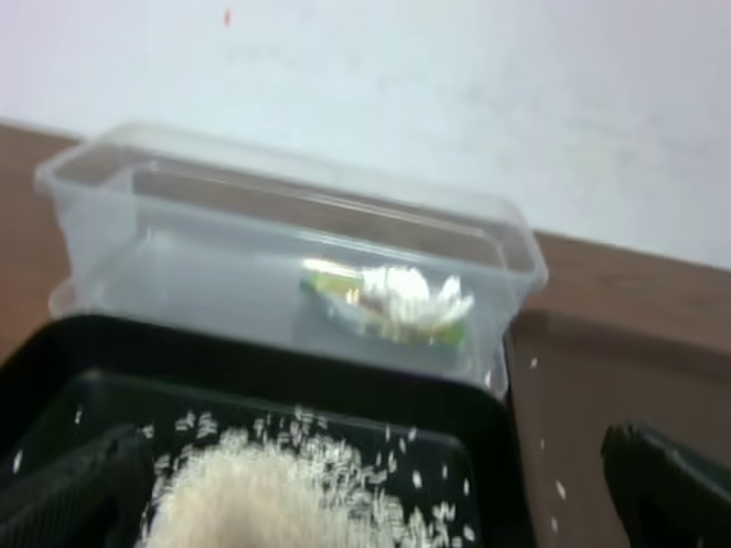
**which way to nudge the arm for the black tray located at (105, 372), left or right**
Left

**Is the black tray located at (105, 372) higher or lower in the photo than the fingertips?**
Higher

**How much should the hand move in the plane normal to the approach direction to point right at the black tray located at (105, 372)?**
Left: 16.4 cm, then down: 11.4 cm

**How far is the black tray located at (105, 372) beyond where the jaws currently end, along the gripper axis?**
About 17.3 cm

